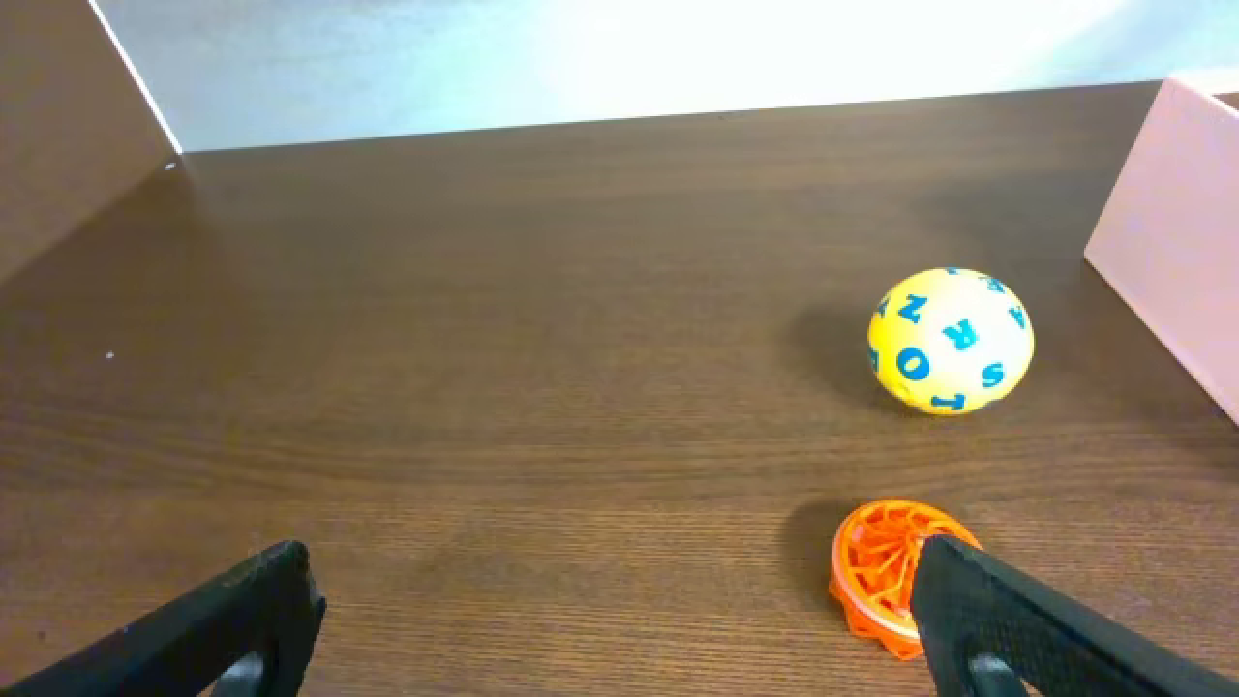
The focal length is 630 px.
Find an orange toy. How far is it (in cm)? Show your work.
Pixel: (887, 525)
Endpoints: (857, 633), (925, 505)
Apparent span = sqrt((925 - 857)^2 + (633 - 505)^2) = 145 px
True span: about 5.3 cm
Distance from the camera = focal length * true span / apparent span = 630 * 5.3 / 145 = 23.0 cm
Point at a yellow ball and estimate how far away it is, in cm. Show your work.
Pixel: (949, 326)
Endpoints: (950, 268), (950, 413)
Apparent span = 413 - 268 = 145 px
True span: about 6.2 cm
Distance from the camera = focal length * true span / apparent span = 630 * 6.2 / 145 = 26.9 cm
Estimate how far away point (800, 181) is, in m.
0.47
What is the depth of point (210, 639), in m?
0.07
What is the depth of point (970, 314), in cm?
25.2
